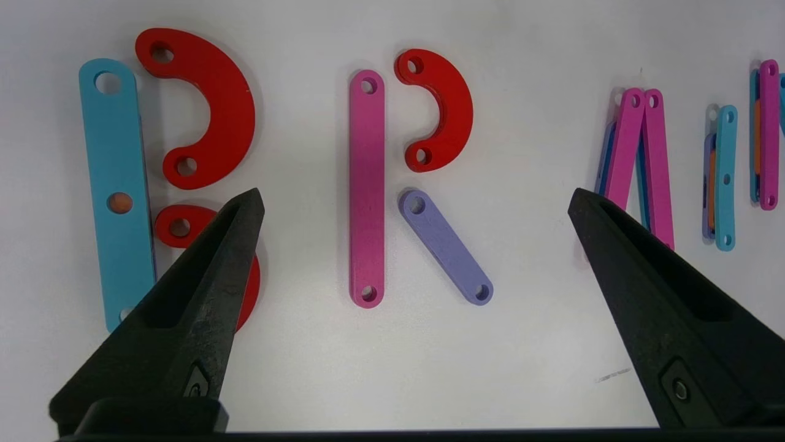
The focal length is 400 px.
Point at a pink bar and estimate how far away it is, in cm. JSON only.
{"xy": [366, 102], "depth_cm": 21.3}
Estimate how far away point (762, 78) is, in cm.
33.4
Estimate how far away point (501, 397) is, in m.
0.265
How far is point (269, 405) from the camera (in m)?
0.210
